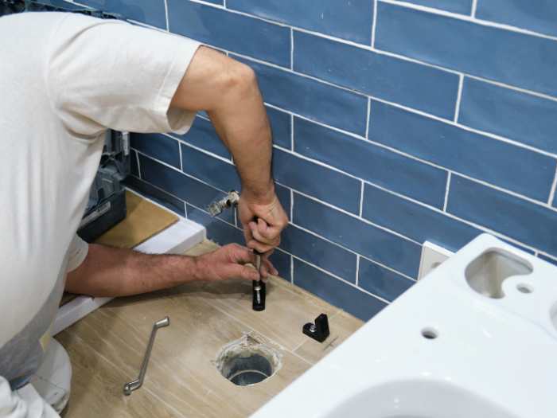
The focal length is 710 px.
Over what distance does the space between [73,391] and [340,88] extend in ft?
2.32

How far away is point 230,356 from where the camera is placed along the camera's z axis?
1337 millimetres

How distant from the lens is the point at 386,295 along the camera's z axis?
4.33 feet

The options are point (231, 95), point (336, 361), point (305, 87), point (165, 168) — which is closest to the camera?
point (336, 361)

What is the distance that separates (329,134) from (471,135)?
0.88 feet

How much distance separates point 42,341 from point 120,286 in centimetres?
27

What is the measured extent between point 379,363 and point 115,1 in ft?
3.21

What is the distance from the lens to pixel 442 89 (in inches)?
40.4

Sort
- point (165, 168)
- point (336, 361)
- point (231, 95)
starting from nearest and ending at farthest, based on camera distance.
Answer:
point (336, 361) → point (231, 95) → point (165, 168)

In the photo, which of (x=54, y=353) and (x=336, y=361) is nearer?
(x=336, y=361)

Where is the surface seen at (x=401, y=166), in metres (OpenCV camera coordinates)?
(0.20, -0.07, 1.15)

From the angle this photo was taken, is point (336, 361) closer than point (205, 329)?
Yes

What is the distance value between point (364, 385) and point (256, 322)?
615 mm

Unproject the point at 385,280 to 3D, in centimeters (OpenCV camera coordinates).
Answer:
(19, 13, 130)

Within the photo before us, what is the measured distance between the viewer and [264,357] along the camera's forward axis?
1.34 m

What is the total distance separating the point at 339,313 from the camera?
142cm

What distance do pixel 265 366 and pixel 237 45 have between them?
0.59 meters

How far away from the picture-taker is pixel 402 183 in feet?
3.82

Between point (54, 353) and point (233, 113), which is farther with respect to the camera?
point (54, 353)

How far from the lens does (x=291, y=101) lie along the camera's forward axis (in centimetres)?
124

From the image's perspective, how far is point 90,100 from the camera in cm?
95

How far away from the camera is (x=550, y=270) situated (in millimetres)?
946

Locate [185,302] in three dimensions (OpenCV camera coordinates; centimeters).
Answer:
(-19, 19, 145)
